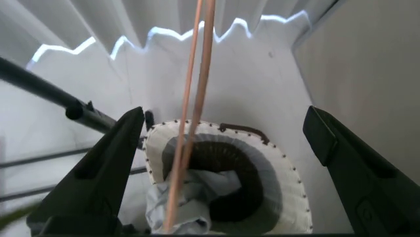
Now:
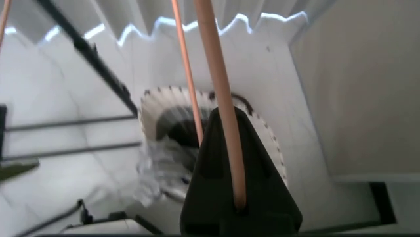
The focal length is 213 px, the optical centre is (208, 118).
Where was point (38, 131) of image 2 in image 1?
[35, 163]
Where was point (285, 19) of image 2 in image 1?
[286, 20]
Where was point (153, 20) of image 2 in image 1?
[145, 31]
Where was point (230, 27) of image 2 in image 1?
[228, 33]
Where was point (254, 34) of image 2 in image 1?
[254, 39]
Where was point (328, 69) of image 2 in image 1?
[337, 75]
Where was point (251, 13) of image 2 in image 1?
[250, 17]
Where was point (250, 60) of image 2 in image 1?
[252, 67]
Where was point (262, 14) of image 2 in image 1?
[262, 17]
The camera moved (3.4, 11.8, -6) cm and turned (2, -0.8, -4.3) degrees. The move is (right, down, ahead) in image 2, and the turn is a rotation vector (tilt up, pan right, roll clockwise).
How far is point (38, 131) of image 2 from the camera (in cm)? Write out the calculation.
In image 1: (35, 163)
Lens distortion: small
Without the rotation = (35, 163) rotated by (-2, 0.8, 4.3) degrees = (36, 157)
Shift in y = 157 - 131 = 26 px
Pixels from centre = 157 - 118 = 39 px
Depth = (focal length · move down - pixels from centre · move ahead) / shift = (213 · 11.8 - 39 · (-6)) / 26 = (2513.4 - (-234)) / 26 = 2747.4 / 26 = 105.7 cm
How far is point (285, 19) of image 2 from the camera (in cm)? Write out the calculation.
In image 1: (286, 20)
Lens distortion: small
Without the rotation = (286, 20) rotated by (-2, 0.8, 4.3) degrees = (295, 34)
Shift in y = 34 - 19 = 15 px
Pixels from centre = 34 - 118 = -84 px
Depth = (focal length · move down - pixels from centre · move ahead) / shift = (213 · 11.8 - (-84) · (-6)) / 15 = (2513.4 - 504) / 15 = 2009.4 / 15 = 134.0 cm
